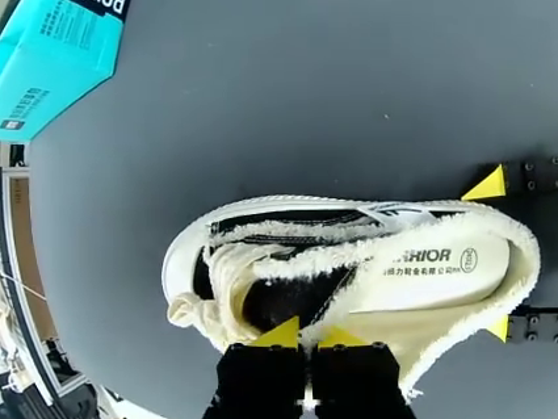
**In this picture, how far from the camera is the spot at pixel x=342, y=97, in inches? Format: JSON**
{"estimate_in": 7.4}

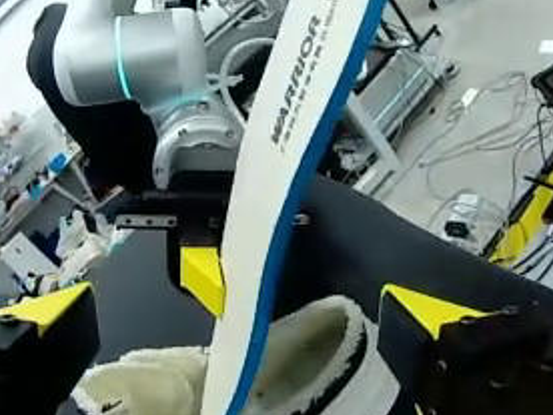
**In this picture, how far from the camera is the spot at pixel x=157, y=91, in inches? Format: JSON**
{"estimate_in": 15.9}

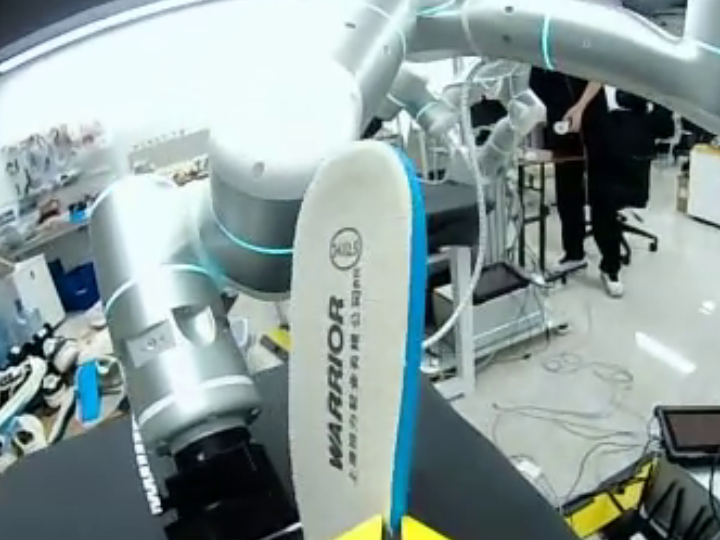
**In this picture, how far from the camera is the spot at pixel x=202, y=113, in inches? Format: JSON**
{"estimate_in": 167.5}

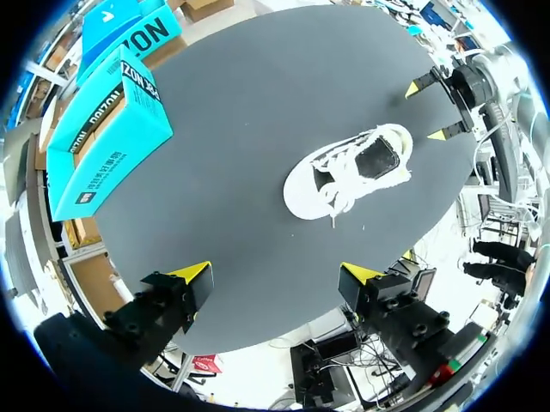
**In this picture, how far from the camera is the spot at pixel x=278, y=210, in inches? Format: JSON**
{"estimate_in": 12.0}

